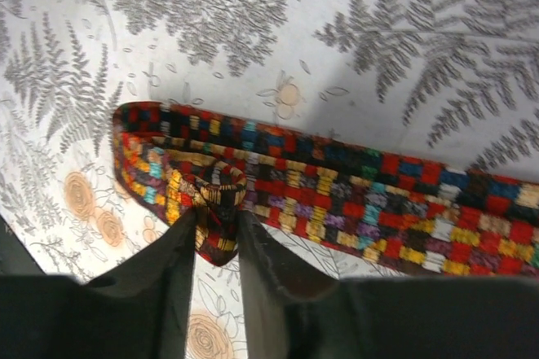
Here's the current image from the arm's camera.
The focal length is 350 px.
**I want to know the distance between the gripper fingertips and the red-orange patchwork fabric necktie. (Unit: centimetres)**
That's about 8.1 cm.

